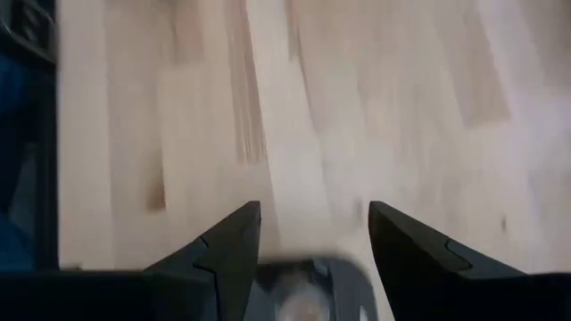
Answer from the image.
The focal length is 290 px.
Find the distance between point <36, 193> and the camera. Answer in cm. 24.5 centimetres, roughly.
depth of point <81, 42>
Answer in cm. Somewhere near 27.5 centimetres.
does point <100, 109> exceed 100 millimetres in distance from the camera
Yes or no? yes
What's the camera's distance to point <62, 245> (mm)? 237 millimetres from the camera.
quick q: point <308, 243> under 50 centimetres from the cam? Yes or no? yes
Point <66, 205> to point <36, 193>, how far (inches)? Around 1.1 inches, point to point.
